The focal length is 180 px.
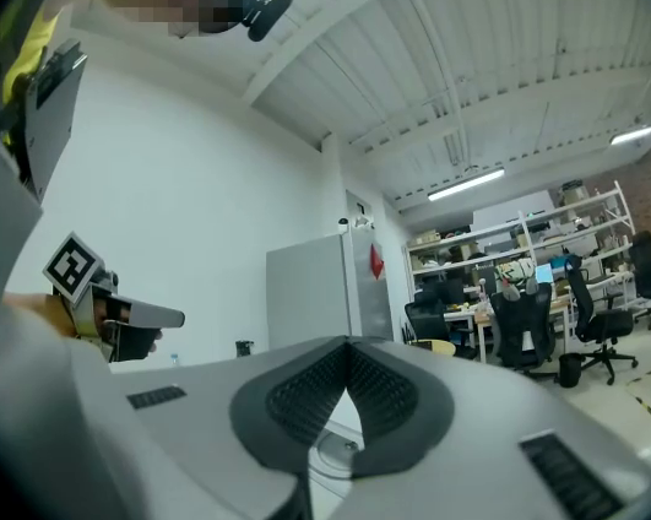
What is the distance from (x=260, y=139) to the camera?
127.0 centimetres

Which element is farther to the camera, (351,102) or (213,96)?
(351,102)

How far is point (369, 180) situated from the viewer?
2.09 meters

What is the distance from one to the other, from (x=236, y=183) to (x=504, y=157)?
3658 mm

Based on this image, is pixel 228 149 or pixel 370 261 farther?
pixel 228 149

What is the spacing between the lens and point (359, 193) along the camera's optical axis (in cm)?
182.2

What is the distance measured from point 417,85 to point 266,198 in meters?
1.69

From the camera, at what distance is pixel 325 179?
1.73 m

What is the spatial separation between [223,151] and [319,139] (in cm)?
123.7

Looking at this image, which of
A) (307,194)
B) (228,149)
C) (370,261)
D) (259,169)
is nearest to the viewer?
(370,261)

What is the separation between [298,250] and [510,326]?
5.753 feet

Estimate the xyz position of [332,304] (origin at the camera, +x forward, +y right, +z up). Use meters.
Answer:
(0.777, 0.029, -0.190)

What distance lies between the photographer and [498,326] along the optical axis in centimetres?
118.6

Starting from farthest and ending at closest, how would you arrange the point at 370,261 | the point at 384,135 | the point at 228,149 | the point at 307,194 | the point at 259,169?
the point at 384,135, the point at 307,194, the point at 259,169, the point at 228,149, the point at 370,261

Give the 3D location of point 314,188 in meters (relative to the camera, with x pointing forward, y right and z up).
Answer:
(1.653, -0.111, 0.668)

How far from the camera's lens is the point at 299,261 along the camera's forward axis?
90.7cm

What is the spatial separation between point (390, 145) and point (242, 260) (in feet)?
6.71

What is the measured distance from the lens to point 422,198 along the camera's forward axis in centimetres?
308.1

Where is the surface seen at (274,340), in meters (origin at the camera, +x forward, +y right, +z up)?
(0.950, -0.278, -0.428)

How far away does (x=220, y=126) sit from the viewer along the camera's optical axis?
101.9 cm

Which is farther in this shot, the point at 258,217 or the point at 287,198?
the point at 287,198

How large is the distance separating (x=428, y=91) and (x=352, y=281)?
192.7cm

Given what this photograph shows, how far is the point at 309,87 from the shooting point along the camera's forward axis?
124.3 cm
